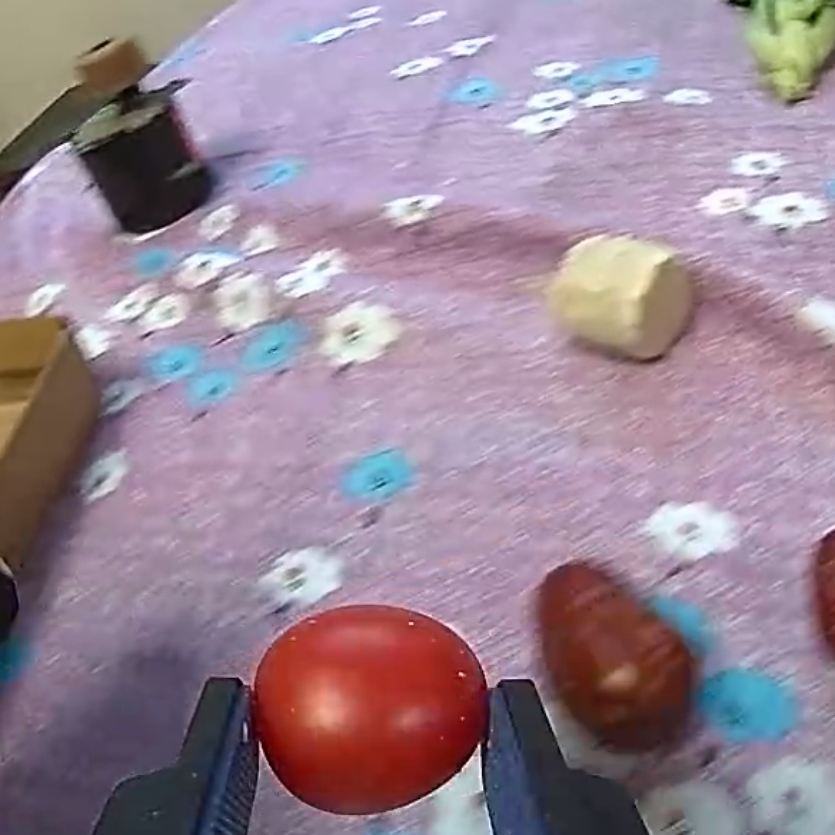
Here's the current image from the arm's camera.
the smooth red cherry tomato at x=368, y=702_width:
3.0 cm
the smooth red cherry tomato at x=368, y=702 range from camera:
10.8 cm
